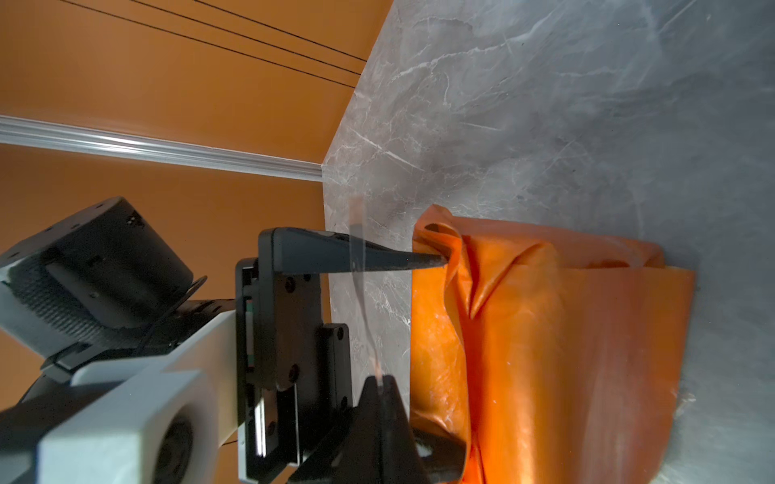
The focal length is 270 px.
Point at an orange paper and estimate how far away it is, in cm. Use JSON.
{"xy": [550, 318], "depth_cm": 10.0}
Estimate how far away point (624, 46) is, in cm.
18.3
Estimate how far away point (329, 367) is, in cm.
16.6
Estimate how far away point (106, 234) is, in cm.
13.8
